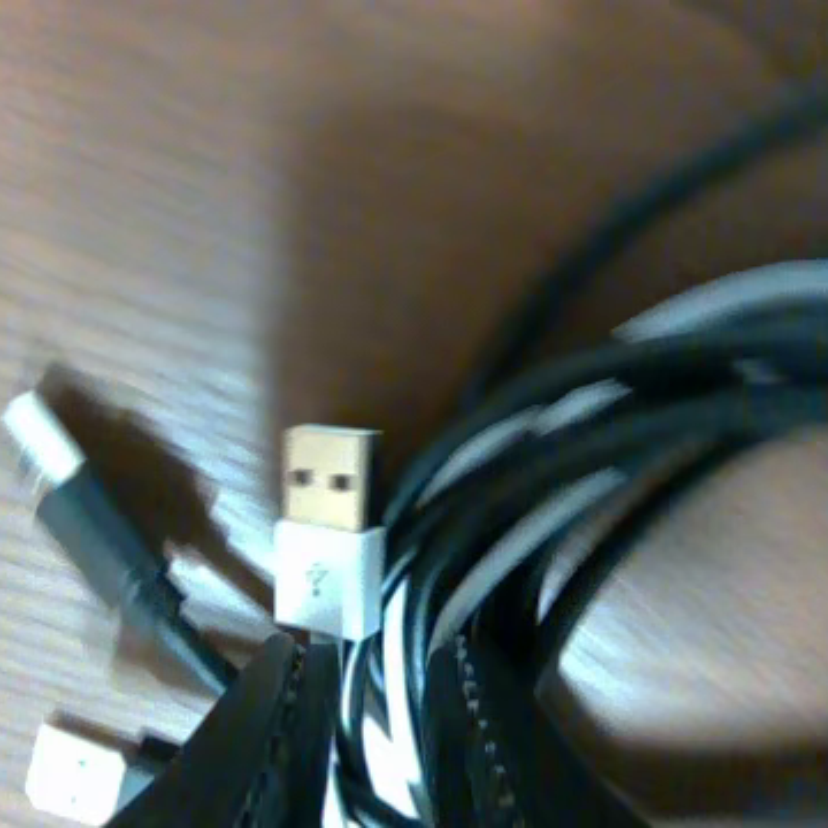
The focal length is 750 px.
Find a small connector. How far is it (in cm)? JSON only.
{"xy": [325, 541], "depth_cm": 9.3}
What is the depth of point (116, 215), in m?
0.097
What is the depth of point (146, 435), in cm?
10.5
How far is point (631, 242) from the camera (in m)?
0.092
